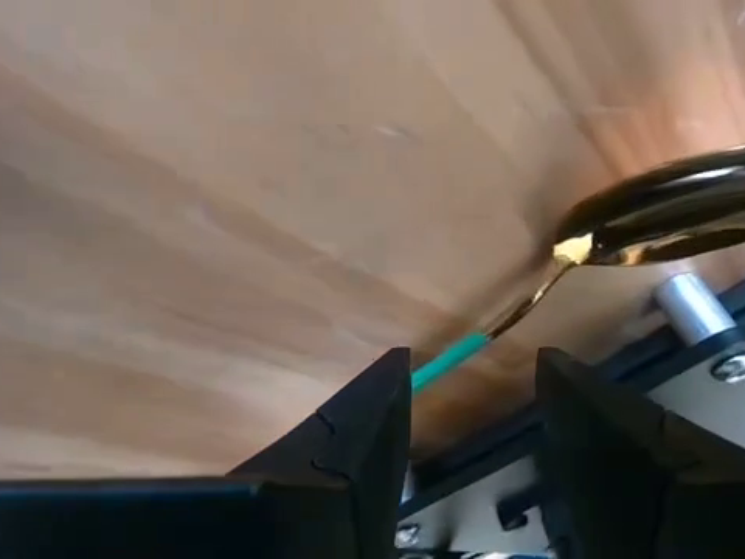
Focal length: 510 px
If the bolt stays put, which way does the teal handle go to reach it, right or left?
Answer:
right
left or right: which way should the gold bowl at 719,193 move to be centred horizontally in the shot?
Answer:
left
Judging by the image, which way, down or up, should the gold bowl at 719,193 go to reach the bolt?
Answer:
down
Suppose the teal handle doesn't move. Would the gold bowl at 719,193 have to travel farther from the camera or closer to the camera to reach it?
Answer:
farther
Which way does the teal handle have to go in the picture to reach the gold bowl at 719,193? Up or down?
Answer:
up
